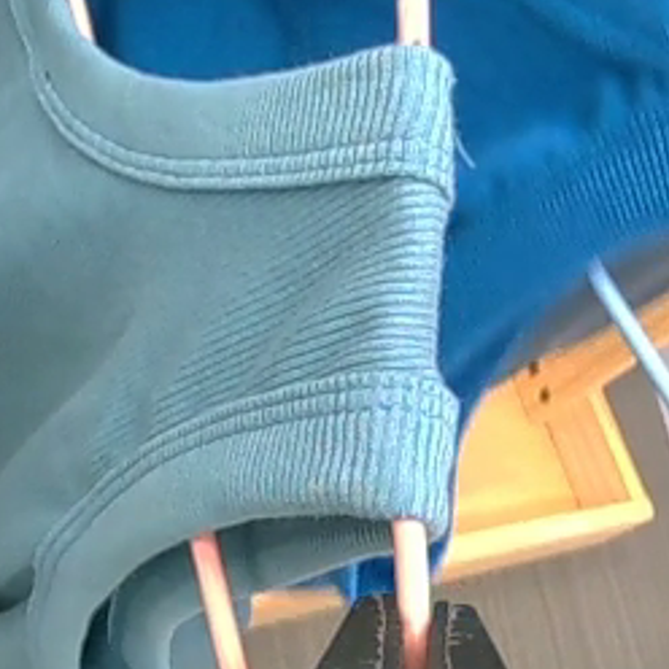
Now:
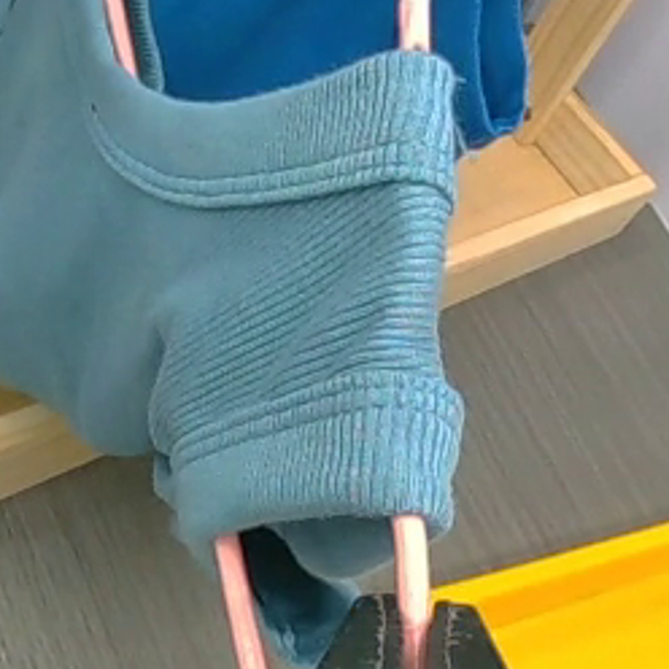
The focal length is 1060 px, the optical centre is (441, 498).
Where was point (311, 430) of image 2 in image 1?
moved
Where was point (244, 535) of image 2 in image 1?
moved
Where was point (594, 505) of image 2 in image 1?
out of view
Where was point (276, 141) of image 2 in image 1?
moved
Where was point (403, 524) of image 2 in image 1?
moved
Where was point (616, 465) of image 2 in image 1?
out of view
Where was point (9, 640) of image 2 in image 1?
out of view
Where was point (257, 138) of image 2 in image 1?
moved
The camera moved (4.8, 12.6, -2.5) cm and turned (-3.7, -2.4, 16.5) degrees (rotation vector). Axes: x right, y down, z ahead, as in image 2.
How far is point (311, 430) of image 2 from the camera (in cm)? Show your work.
Match in image 1: it moved, so can't triangulate
Depth by eye ~ 14.9 cm
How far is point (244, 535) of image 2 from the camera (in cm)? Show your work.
Match in image 1: it moved, so can't triangulate
Depth by eye ~ 17.2 cm
